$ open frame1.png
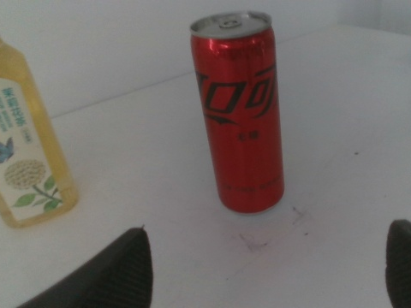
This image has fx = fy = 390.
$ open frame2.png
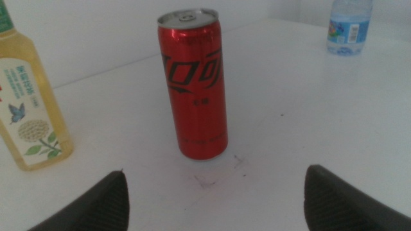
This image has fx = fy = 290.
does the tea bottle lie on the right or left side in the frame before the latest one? left
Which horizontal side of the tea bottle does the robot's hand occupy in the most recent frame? right
